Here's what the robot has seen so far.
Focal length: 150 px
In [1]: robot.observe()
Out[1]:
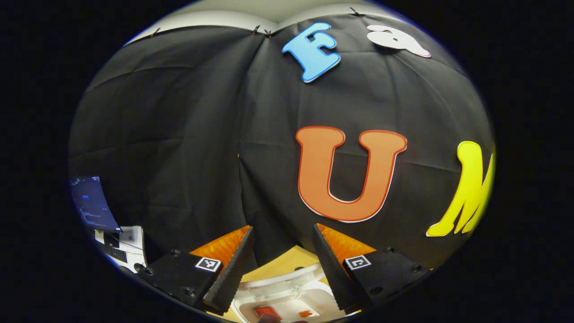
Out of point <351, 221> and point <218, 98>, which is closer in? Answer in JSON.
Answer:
{"answer": "point <351, 221>"}
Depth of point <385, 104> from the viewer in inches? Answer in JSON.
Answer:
{"answer_in": 10.1}
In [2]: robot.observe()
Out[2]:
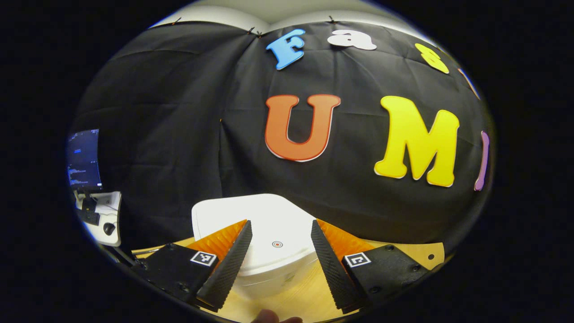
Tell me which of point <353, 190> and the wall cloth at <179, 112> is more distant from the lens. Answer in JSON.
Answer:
{"answer": "wall cloth at <179, 112>"}
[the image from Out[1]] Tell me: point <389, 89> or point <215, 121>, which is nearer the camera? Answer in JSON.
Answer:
{"answer": "point <389, 89>"}
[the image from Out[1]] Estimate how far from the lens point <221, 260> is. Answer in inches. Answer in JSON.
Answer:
{"answer_in": 2.7}
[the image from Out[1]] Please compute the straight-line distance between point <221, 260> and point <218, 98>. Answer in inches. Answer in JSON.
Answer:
{"answer_in": 23.4}
